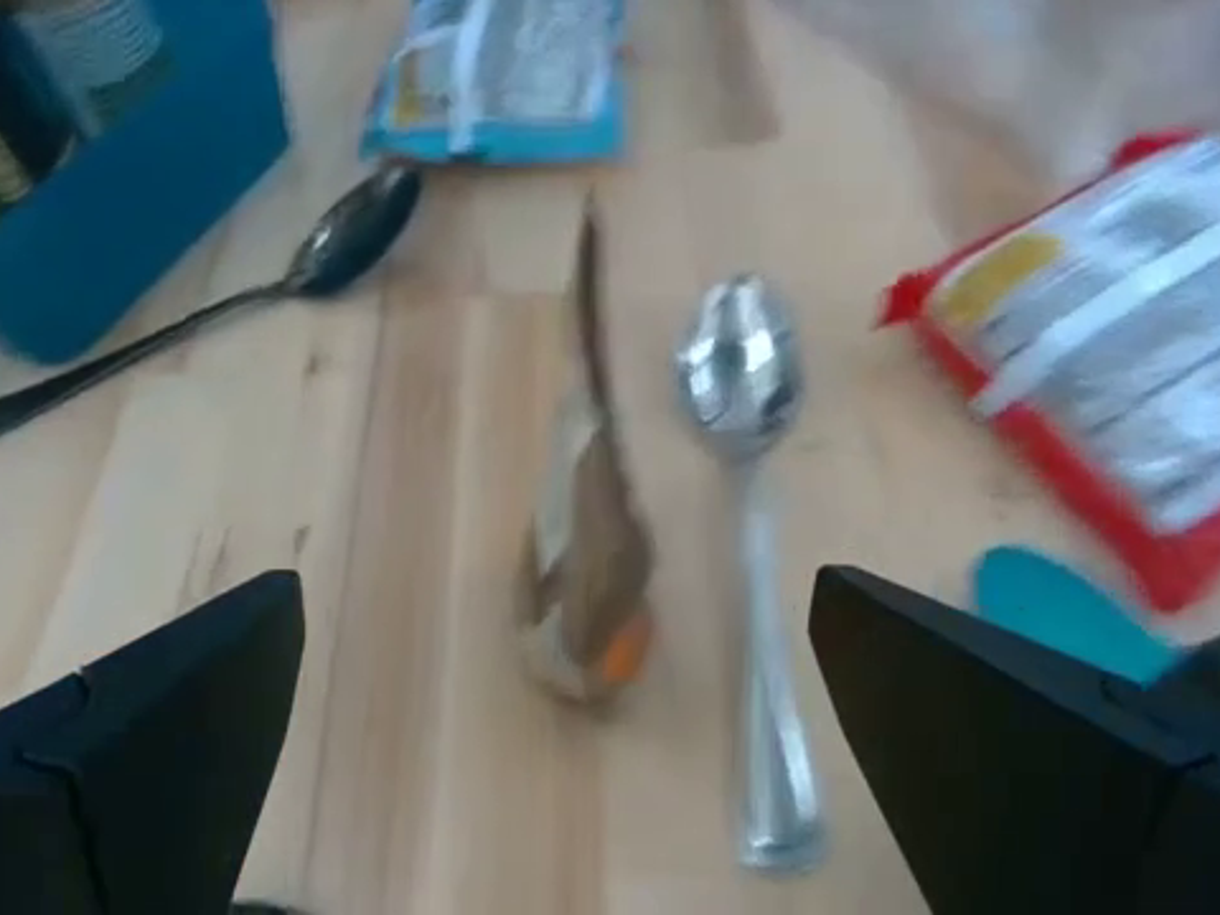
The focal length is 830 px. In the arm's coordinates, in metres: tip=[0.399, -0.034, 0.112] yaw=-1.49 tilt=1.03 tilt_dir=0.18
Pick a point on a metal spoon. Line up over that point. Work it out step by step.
Metal spoon: at (357, 230)
Spot straight below the gripper: (622, 846)
Gap right in the image: about -0.079 m
Gap up in the image: about 0.218 m
Image right, in the arm's axes = (cos(yaw), sin(yaw)) = (cos(-1.49), sin(-1.49)) = (0.081, -0.997)
Image up, in the arm's axes = (-sin(yaw), cos(yaw)) = (0.997, 0.081)
Move = gap right * image right + gap up * image up = -0.079 * (0.081, -0.997) + 0.218 * (0.997, 0.081) = (0.211, 0.096) m
Goal = tip + move = (0.399, -0.034) + (0.211, 0.096) = (0.610, 0.062) m
Distance to move = sqrt(0.211^2 + 0.096^2) = 0.232 m
Lined up already (within 0.02 m)? 0.232 >= 0.02, so no
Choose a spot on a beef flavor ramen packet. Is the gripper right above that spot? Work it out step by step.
Beef flavor ramen packet: at (1109, 321)
Spot straight below the gripper: (622, 846)
Gap right in the image: about 0.150 m
Gap up in the image: about 0.120 m
Image right, in the arm's axes = (cos(yaw), sin(yaw)) = (cos(-1.49), sin(-1.49)) = (0.081, -0.997)
Image up, in the arm's axes = (-sin(yaw), cos(yaw)) = (0.997, 0.081)
Move = gap right * image right + gap up * image up = 0.150 * (0.081, -0.997) + 0.120 * (0.997, 0.081) = (0.132, -0.140) m
Goal = tip + move = (0.399, -0.034) + (0.132, -0.140) = (0.531, -0.174) m
Distance to move = sqrt(0.132^2 + (-0.140)^2) = 0.192 m
Lined up (within 0.02 m)? 0.192 >= 0.02, so no
